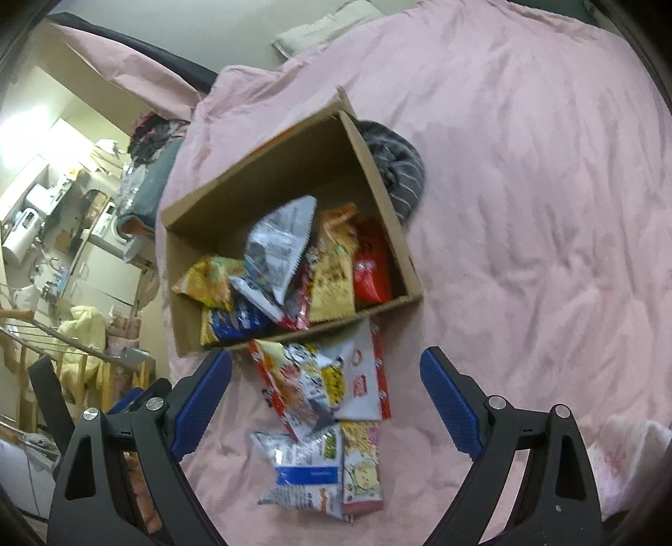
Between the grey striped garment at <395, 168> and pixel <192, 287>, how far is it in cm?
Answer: 29.0
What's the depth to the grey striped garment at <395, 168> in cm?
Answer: 27.8
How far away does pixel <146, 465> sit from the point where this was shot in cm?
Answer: 4.2
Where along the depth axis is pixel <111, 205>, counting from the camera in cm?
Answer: 208.9
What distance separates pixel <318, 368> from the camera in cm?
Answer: 19.2
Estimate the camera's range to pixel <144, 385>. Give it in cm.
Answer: 115.5
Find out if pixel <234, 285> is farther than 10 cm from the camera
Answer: Yes
